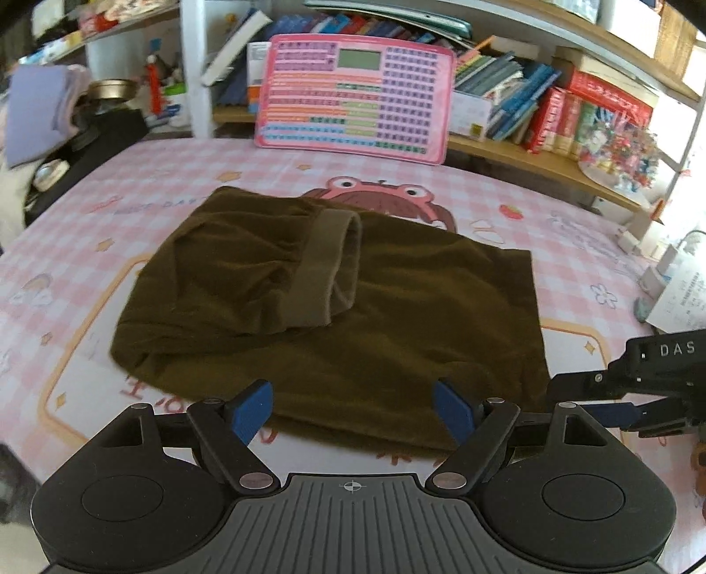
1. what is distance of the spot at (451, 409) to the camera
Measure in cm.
11.8
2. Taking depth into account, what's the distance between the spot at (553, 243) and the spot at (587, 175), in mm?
269
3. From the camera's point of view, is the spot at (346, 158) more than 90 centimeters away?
No
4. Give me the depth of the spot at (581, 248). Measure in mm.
377
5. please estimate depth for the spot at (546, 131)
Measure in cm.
46.7
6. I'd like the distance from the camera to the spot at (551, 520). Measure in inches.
1.7
